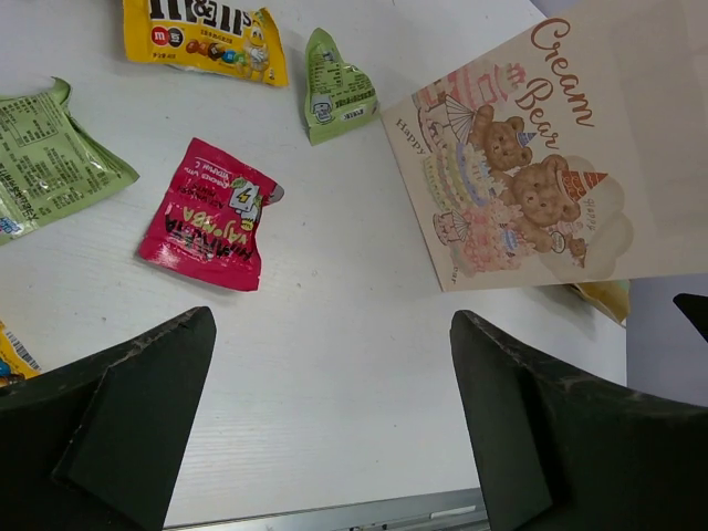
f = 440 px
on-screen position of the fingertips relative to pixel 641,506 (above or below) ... above
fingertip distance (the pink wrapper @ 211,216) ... 22.0 centimetres
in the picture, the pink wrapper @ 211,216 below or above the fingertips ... above
